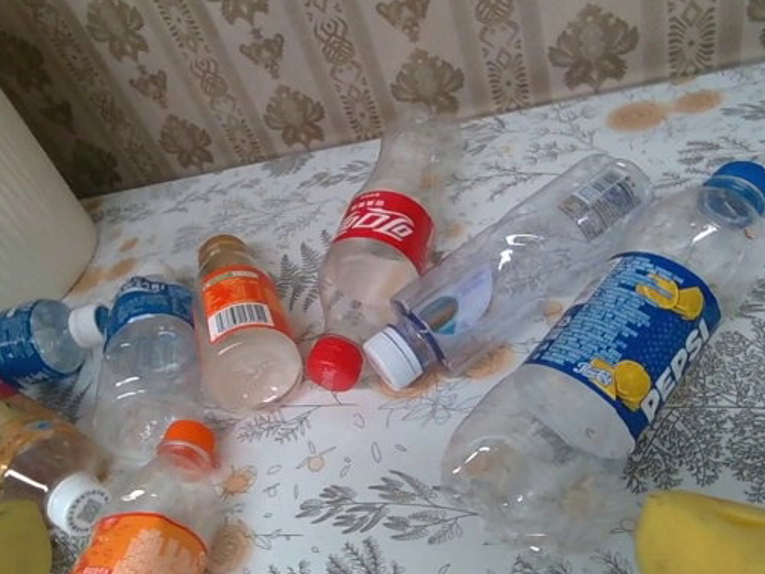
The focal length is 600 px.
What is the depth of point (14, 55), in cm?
64.2
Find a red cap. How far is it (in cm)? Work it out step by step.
Pixel: (336, 360)
Edges: (323, 387), (347, 339)
Apparent span = √((347 − 323)² + (387 − 339)²) = 54 px
Real span ≈ 3.0 cm
Distance = focal length × real span ÷ apparent span = 600 × 3.0 ÷ 54 = 33.3 cm
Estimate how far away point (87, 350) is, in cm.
47.3
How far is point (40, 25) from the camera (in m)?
0.60
